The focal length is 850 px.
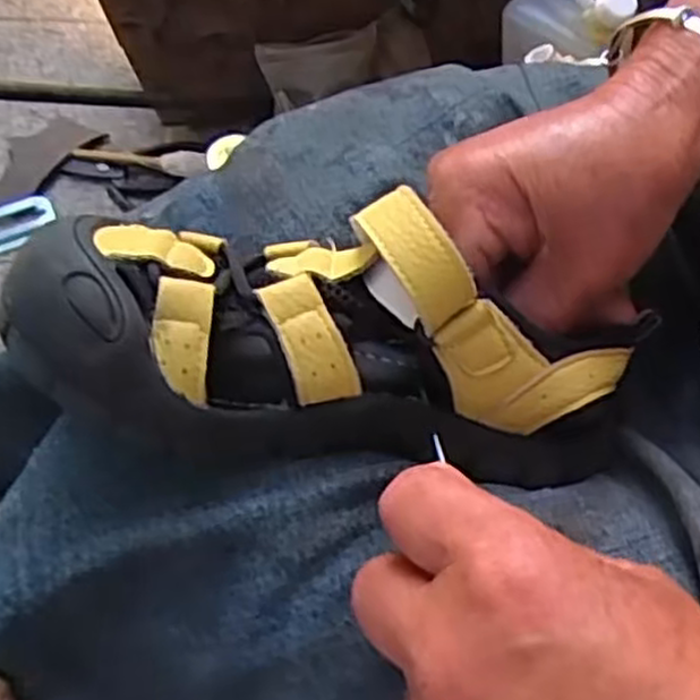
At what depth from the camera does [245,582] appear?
0.843 feet

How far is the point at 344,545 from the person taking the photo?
259 mm

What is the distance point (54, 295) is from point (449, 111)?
172 millimetres

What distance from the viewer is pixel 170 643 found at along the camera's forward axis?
268mm

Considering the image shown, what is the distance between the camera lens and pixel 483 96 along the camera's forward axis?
0.33 meters

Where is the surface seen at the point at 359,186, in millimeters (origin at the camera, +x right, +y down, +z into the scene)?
(4, -63, 324)

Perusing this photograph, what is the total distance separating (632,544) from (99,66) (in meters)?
0.77

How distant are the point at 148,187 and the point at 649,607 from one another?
70.5cm

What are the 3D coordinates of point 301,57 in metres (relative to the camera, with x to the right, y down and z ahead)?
(-0.039, -0.246, 0.705)

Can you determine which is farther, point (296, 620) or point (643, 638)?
point (296, 620)

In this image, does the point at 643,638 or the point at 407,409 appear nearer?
the point at 643,638

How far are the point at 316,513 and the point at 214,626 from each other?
44 millimetres

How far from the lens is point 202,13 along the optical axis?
0.69 metres

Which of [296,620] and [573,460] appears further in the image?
[573,460]

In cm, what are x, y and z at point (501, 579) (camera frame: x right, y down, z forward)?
(3.3, 4.9, 18.6)

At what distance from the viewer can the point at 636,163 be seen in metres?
0.24

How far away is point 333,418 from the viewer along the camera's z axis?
26.0 cm

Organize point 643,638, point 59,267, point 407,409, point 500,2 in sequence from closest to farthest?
point 643,638 → point 59,267 → point 407,409 → point 500,2

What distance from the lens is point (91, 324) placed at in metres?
0.23

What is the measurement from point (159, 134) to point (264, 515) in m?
0.65

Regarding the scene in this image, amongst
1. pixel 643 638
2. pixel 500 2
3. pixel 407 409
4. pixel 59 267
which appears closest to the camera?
pixel 643 638

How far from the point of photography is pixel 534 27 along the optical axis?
0.67 metres

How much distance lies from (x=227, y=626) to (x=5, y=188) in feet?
2.19
